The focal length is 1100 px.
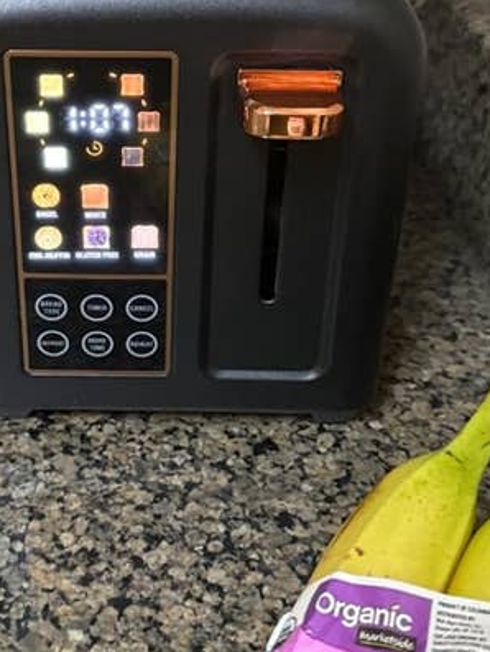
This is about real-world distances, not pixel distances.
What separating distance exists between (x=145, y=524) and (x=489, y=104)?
0.35 meters

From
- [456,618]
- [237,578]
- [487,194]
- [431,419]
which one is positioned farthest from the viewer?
[487,194]

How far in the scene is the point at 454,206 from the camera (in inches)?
30.6

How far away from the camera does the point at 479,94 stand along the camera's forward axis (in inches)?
28.3

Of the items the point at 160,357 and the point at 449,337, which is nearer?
the point at 160,357

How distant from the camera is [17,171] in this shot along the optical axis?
51 cm

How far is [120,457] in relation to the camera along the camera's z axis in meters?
0.57

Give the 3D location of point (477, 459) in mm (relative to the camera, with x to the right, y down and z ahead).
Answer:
(98, 56, 490)

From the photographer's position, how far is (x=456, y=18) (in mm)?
760

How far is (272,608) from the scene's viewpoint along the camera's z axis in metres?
0.50

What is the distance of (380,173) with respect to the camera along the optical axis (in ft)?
1.69

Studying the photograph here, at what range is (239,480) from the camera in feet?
1.85

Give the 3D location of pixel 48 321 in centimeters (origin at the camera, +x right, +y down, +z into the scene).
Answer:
(-10, 0, 55)

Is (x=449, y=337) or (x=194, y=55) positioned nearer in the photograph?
(x=194, y=55)

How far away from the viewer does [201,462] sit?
0.57 metres

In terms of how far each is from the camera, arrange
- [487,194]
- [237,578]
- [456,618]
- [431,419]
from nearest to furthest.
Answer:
[456,618]
[237,578]
[431,419]
[487,194]

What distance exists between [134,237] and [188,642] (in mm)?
186

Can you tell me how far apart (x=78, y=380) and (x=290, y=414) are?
0.11 meters

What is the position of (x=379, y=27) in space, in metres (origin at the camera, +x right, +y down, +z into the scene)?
(0.06, -0.13, 0.48)

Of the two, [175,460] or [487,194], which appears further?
[487,194]

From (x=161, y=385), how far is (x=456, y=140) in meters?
0.31

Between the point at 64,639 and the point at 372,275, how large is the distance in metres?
0.22

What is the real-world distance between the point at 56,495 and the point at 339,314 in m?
0.17
